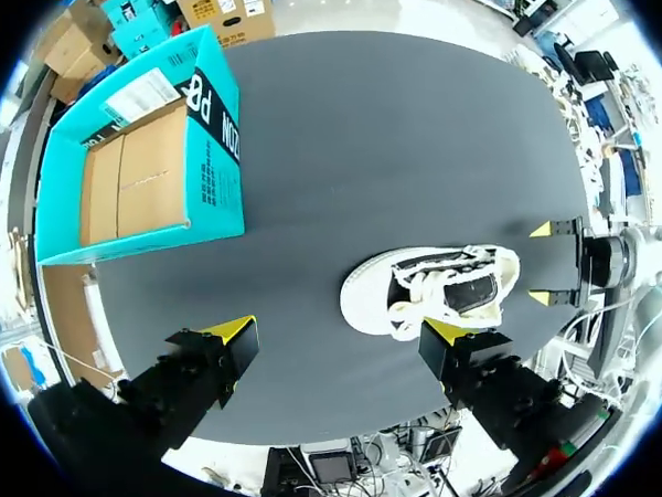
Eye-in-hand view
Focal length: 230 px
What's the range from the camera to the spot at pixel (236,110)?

10.5 inches

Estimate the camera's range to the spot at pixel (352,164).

11.5 inches

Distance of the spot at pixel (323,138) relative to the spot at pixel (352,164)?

2.1 inches

